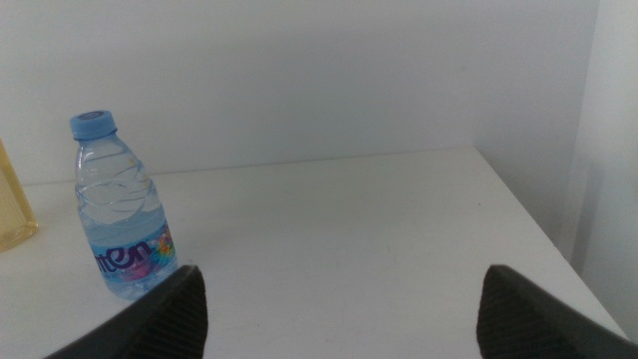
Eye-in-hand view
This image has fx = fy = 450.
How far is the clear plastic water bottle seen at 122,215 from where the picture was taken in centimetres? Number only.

36.9

